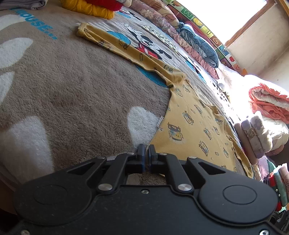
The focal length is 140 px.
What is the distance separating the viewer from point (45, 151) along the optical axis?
0.087 m

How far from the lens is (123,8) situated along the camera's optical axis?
79.5 centimetres

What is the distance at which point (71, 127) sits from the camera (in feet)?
0.369

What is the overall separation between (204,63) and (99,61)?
1.303 meters

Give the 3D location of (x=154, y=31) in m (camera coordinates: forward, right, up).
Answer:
(0.774, 0.063, 0.571)

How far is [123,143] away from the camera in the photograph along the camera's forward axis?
5.56 inches

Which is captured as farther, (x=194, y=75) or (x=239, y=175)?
(x=194, y=75)

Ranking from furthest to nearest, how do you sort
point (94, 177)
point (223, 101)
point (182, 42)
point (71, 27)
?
point (182, 42), point (223, 101), point (71, 27), point (94, 177)

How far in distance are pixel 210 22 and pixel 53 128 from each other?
1949 millimetres

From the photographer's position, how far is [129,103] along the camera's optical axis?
0.181m

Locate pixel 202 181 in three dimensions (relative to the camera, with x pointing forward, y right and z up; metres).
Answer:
(0.066, 0.033, -0.037)

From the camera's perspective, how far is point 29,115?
8.9 cm

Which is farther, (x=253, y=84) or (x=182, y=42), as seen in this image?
(x=182, y=42)

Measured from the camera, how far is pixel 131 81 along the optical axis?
0.702ft

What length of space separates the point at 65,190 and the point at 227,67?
6.460ft

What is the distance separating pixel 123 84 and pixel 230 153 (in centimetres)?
34.7

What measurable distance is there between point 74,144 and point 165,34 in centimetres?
122.6

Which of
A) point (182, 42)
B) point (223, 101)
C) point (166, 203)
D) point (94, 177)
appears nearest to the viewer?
point (166, 203)

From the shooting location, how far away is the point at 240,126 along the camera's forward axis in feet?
1.805

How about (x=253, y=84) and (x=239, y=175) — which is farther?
(x=253, y=84)

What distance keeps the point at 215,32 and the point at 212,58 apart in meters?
0.581

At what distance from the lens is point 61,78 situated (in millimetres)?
130

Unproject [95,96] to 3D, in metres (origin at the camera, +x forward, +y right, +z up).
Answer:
(0.150, -0.058, 0.024)
